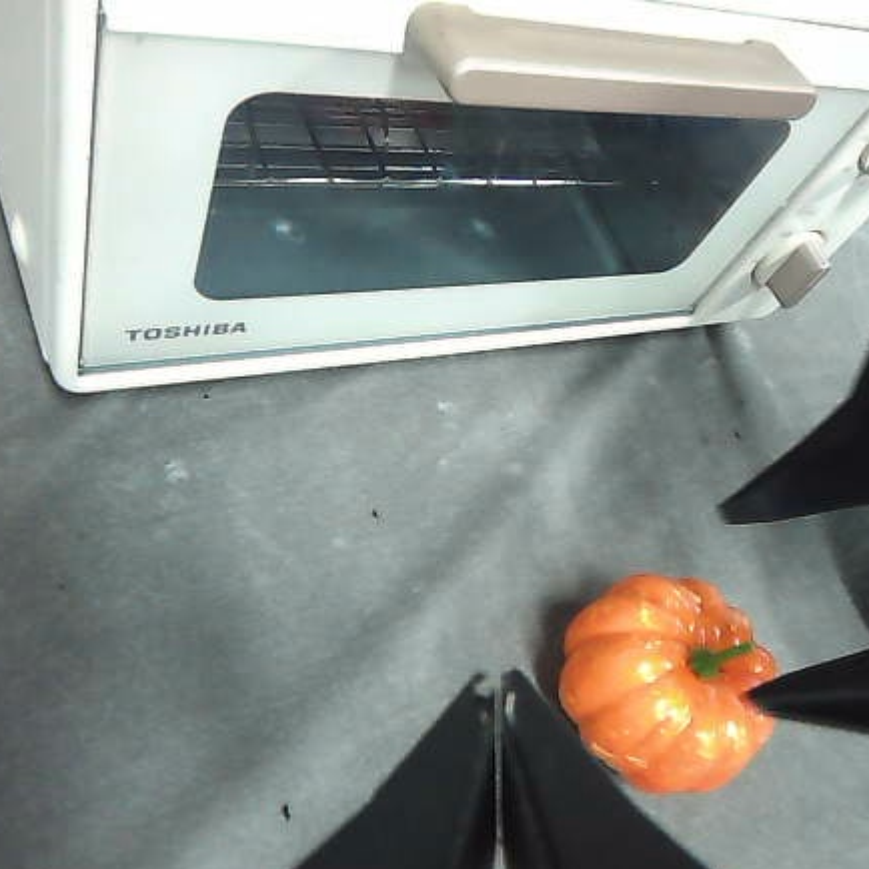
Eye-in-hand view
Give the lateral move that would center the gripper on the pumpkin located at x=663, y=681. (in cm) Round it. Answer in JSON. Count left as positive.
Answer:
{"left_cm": -6}
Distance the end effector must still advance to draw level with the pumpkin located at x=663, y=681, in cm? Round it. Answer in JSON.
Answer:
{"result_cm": 18}
